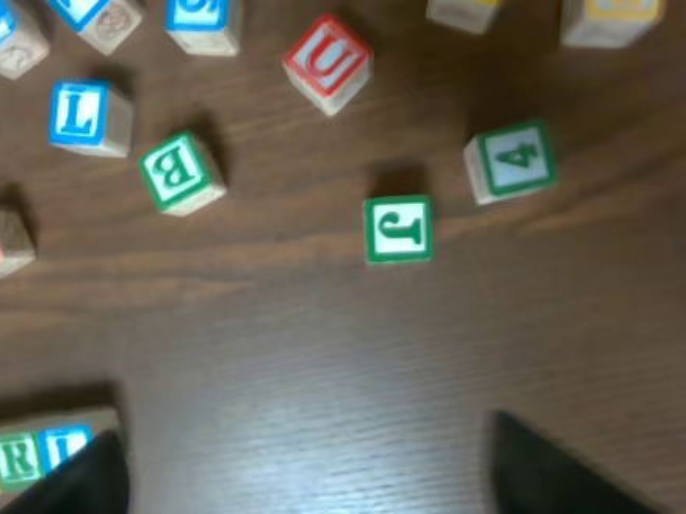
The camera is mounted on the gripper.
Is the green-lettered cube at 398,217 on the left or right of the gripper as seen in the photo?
right
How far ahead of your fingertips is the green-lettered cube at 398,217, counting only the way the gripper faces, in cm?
15.5 centimetres
